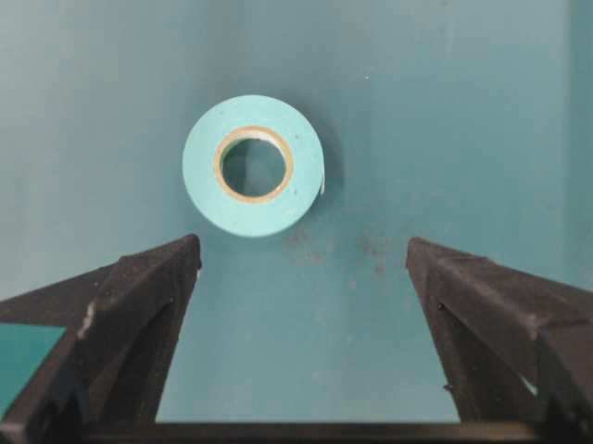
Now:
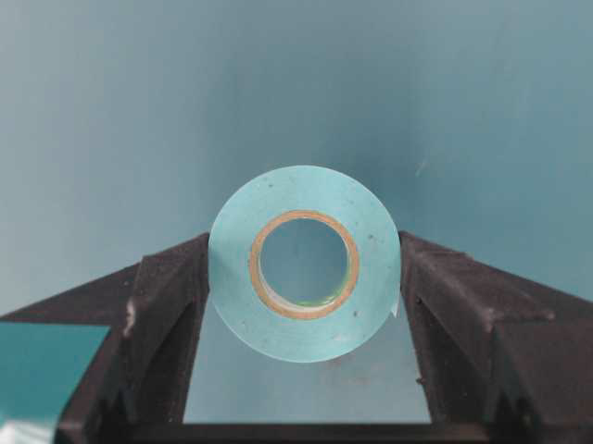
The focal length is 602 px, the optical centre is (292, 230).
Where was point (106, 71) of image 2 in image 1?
out of view
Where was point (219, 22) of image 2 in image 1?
out of view
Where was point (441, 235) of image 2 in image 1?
[386, 134]
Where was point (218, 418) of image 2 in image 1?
hidden
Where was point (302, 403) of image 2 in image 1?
[261, 282]
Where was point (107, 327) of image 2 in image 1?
on the gripper
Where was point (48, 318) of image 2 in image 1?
on the gripper
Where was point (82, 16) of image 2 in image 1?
out of view
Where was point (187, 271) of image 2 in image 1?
on the gripper
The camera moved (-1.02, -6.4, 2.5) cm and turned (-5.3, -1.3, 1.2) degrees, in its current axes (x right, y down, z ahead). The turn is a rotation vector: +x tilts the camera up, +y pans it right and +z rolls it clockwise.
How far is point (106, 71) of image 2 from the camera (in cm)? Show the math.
Same point in image 1: out of view, so can't triangulate
Depth by eye ≈ 20.9 cm
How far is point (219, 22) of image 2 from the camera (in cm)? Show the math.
Same point in image 1: out of view, so can't triangulate
Depth by eye ≈ 20.8 cm
